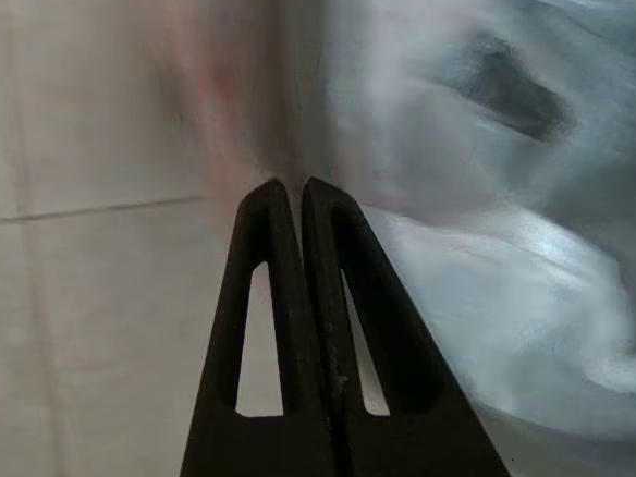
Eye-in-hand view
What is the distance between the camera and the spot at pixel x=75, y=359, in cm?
Approx. 42.7 cm.
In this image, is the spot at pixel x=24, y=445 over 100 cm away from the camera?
Nope.
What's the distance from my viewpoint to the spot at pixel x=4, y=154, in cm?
Approx. 38.4 cm.
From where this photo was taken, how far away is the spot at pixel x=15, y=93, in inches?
Approx. 14.9 in.
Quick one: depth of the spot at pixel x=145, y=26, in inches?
Approx. 15.6 in.
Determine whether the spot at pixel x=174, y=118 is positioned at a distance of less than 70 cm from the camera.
Yep.
